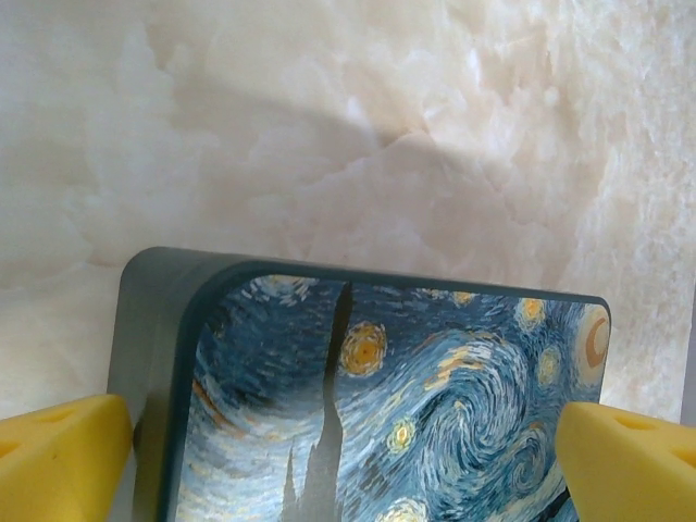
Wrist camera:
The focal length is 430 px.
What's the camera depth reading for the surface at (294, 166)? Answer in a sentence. Seen from the camera, the surface at (294, 166) lies at a depth of 165 mm.
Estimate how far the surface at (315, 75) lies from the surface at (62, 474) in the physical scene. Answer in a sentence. The direct distance between the surface at (62, 474) and the surface at (315, 75) works out to 150 mm.
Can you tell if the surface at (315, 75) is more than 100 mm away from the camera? Yes
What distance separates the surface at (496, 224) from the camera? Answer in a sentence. Measured from the camera, the surface at (496, 224) is 248 mm away.
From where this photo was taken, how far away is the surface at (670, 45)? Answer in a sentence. The distance between the lens and the surface at (670, 45) is 379 mm.
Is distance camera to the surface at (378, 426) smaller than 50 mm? No
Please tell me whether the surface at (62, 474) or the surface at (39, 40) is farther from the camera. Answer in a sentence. Comparing the surface at (39, 40) and the surface at (62, 474), the more distant object is the surface at (39, 40).
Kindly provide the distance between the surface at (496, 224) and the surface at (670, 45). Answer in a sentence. From the surface at (496, 224) to the surface at (670, 45) it is 298 mm.
